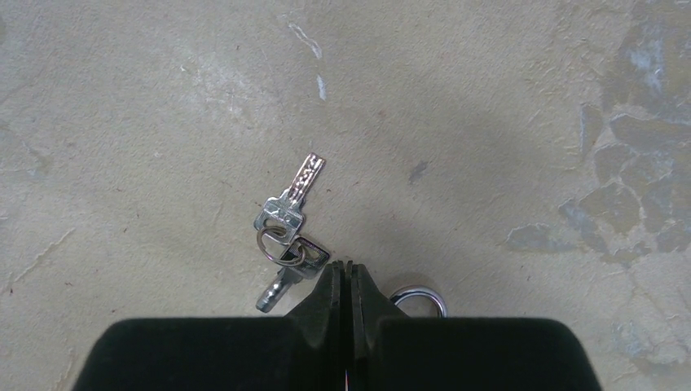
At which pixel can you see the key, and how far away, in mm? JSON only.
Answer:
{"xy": [292, 199], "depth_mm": 151}

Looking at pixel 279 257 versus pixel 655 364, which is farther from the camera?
pixel 655 364

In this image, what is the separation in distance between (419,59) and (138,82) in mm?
113

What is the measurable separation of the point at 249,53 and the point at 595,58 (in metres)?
0.143

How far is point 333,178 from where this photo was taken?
15.1 centimetres

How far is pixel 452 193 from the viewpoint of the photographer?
155 mm

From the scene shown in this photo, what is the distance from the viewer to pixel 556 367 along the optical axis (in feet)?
0.099

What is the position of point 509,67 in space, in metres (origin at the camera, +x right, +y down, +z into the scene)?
(0.066, -0.055, 0.146)

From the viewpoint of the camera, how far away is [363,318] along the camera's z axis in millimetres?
81

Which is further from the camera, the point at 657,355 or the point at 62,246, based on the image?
the point at 657,355

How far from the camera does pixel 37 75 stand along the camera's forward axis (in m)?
0.137

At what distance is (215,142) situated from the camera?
0.145 meters

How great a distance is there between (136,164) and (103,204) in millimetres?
23

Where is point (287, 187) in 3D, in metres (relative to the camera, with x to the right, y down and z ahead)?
(-0.027, -0.005, 0.150)

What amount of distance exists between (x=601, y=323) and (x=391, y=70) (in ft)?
0.521

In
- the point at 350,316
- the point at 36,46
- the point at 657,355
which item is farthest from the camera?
the point at 657,355

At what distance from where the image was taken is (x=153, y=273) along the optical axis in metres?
0.154

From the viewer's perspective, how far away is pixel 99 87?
0.455 ft
